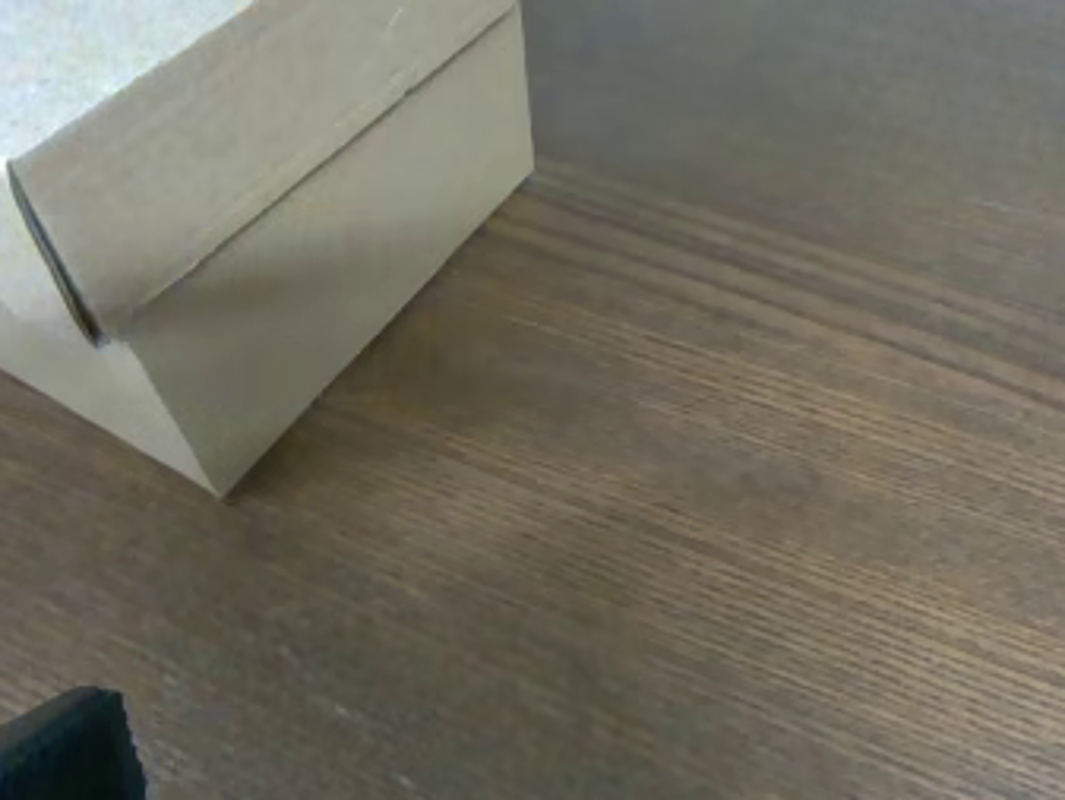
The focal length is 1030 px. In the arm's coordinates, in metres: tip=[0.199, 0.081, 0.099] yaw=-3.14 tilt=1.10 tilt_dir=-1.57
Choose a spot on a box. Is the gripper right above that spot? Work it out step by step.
Box: pixel (80, 52)
Spot straight below the gripper: below the picture
Gap right in the picture ≈ -0.095 m
Gap up in the picture ≈ 0.117 m
Picture right, in the arm's axes = (cos(yaw), sin(yaw)) = (cos(-3.14), sin(-3.14)) = (-1.000, -0.002)
Picture up, in the arm's axes = (-sin(yaw), cos(yaw)) = (0.002, -1.000)
Move = gap right × picture right + gap up × picture up = -0.095 × (-1.000, -0.002) + 0.117 × (0.002, -1.000) = (0.095, -0.117) m
Goal = tip + move = (0.199, 0.081) + (0.095, -0.117) = (0.294, -0.036) m
Distance to move = √(0.095² + (-0.117)²) = 0.151 m
Lined up (within 0.02 m)? 0.151 ≥ 0.02, so no
